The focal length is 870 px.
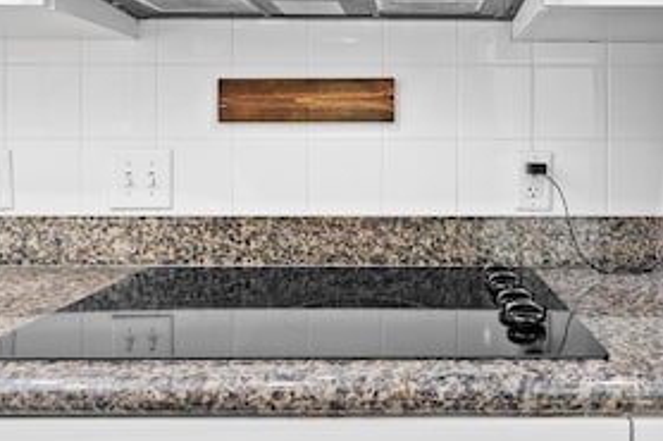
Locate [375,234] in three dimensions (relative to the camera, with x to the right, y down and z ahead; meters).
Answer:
(0.09, 0.03, 1.70)

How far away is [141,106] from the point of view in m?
1.73

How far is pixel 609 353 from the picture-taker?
101 cm

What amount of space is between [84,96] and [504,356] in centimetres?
107

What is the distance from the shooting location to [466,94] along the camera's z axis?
166 cm

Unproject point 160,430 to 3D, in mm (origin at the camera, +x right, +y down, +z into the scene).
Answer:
(-182, 227, 1004)

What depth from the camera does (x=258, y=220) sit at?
1.72 m

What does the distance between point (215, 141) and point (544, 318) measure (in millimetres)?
825

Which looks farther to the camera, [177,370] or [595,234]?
[595,234]

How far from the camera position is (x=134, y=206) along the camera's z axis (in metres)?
1.74

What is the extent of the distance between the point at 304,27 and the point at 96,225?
21.7 inches

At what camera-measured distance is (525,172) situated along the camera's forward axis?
1653 millimetres

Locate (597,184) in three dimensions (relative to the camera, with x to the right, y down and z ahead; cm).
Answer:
(52, -7, 165)

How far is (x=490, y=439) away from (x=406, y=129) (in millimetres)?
831

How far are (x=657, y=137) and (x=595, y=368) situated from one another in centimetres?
82

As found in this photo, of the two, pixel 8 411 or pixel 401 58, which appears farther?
pixel 401 58

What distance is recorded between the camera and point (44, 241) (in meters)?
1.76

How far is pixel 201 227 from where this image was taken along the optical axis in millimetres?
1726

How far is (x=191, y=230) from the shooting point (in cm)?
173

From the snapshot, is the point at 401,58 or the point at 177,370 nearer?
the point at 177,370

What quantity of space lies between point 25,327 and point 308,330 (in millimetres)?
374
